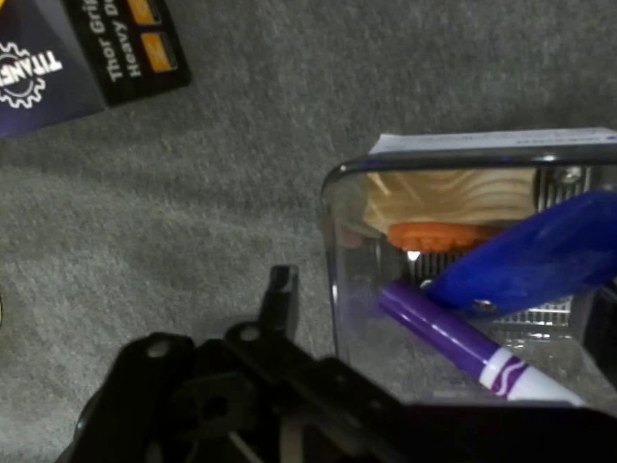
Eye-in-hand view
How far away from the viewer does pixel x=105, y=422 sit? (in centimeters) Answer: It's roughly 9.0 cm from the lens.
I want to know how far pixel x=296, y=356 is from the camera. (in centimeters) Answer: Looks like 10.7 cm.
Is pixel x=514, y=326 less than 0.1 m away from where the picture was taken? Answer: no
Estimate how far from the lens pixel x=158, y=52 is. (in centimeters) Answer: Somewhere near 20.1 cm.
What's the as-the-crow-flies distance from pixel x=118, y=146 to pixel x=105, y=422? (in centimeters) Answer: The distance is about 17.5 cm.
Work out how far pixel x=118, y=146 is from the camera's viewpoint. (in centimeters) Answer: 24.1 cm, roughly.
